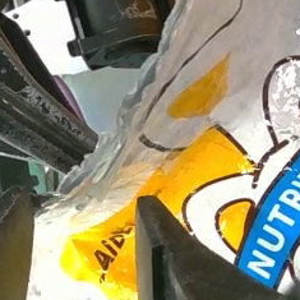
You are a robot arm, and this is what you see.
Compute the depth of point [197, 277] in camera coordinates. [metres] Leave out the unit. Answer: 0.086
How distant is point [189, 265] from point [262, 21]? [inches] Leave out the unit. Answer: 2.5
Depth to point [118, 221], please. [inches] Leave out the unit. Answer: 8.1
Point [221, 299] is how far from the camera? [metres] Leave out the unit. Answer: 0.076
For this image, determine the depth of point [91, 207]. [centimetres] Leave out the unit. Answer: 16.3
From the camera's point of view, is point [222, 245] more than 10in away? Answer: no
